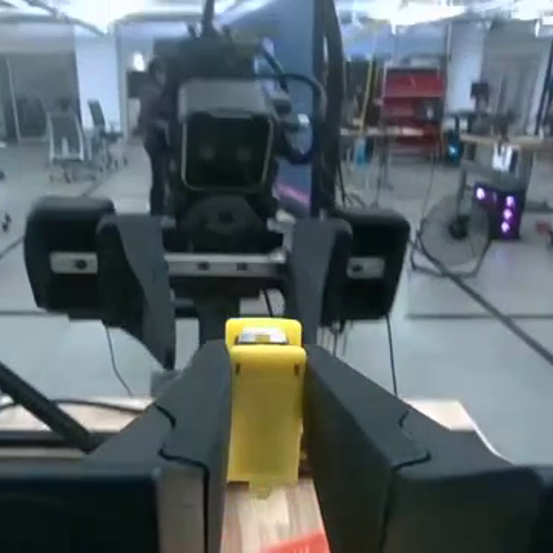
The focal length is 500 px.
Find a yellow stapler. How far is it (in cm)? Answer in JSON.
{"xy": [263, 390], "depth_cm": 10.4}
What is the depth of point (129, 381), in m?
2.435
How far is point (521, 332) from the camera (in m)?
2.969
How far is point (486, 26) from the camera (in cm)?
500.0
